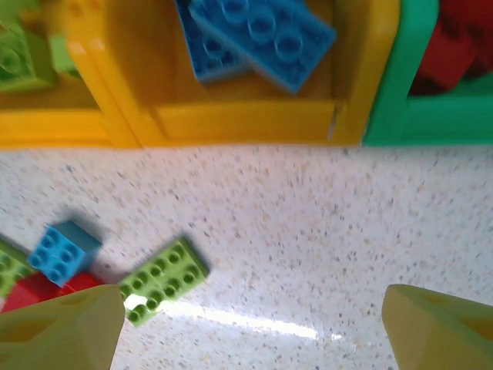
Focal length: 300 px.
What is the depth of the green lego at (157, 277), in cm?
19.8
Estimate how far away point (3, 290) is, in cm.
21.5
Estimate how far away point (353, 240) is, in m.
0.191
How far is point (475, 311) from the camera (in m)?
0.071
